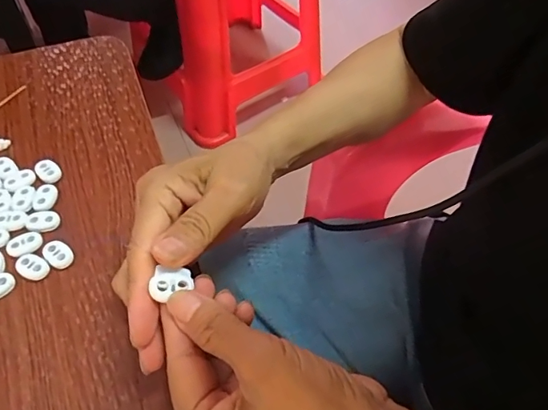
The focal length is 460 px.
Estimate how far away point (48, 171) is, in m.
0.346
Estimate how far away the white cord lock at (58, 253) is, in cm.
31.0
